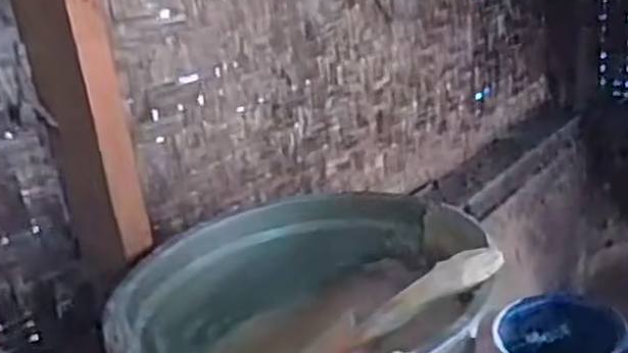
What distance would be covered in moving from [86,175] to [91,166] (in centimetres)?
2.2

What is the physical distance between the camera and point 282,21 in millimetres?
1255

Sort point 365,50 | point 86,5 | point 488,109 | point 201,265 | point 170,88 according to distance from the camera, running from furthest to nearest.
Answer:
1. point 488,109
2. point 365,50
3. point 170,88
4. point 201,265
5. point 86,5

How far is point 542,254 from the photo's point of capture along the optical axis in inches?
76.37

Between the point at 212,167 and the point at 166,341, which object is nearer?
the point at 166,341

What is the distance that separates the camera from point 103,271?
1.03 m

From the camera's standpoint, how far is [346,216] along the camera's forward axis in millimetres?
1057

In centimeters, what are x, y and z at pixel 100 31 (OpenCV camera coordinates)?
(-22.0, -15.4, 92.4)

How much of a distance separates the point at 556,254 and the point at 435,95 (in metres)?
0.67

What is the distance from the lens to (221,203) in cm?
123.8

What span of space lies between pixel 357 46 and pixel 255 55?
0.24 metres

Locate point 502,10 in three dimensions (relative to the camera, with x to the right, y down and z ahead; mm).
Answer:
(442, -389, 1804)

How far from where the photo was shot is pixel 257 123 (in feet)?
4.11

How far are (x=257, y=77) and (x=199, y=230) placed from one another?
0.32 meters

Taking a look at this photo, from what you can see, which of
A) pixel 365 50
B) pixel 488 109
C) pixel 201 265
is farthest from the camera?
pixel 488 109

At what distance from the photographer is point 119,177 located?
0.98 meters

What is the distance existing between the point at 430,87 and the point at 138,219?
0.78 m

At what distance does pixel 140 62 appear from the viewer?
1097 mm

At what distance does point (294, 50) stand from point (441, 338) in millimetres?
642

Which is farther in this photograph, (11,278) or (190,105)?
(190,105)

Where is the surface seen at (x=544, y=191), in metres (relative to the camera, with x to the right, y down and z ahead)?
(0.579, 0.034, 1.895)

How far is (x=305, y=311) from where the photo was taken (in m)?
1.07

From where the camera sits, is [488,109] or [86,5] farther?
[488,109]
